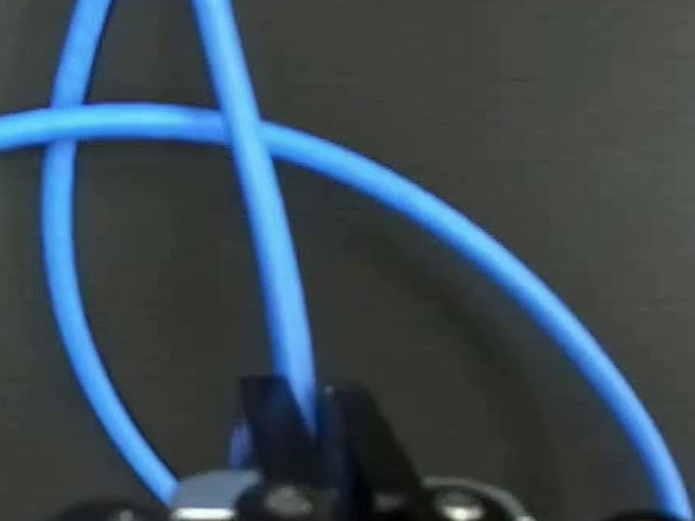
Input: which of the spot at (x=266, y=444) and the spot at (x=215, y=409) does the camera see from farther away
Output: the spot at (x=215, y=409)
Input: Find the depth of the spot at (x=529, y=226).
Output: 0.248 m
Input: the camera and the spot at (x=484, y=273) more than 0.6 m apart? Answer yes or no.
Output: no
